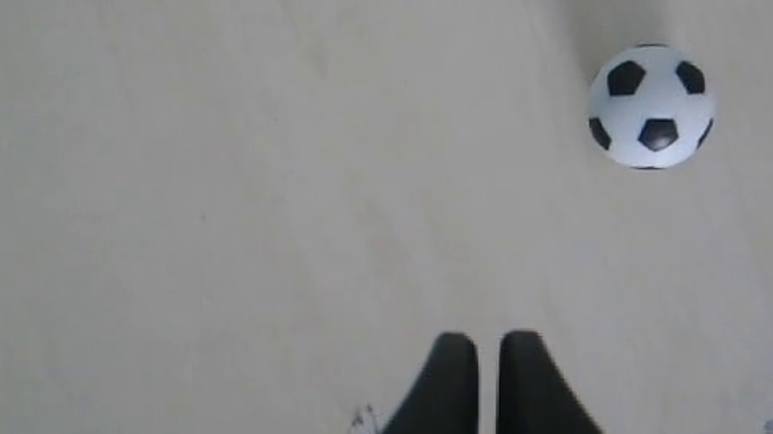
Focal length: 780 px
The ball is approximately 3 cm in width.
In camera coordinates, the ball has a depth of 21 cm.
